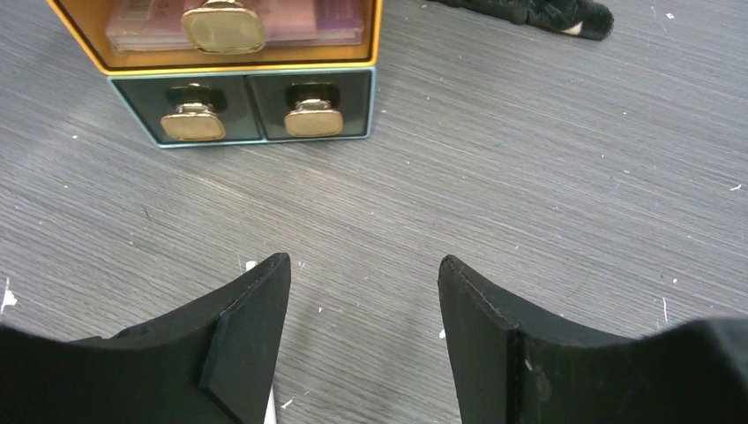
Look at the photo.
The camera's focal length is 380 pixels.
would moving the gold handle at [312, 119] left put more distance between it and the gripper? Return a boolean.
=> True
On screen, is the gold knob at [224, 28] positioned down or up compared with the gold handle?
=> Up
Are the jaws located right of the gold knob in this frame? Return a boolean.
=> True
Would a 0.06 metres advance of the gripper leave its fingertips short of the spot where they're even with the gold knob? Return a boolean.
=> True
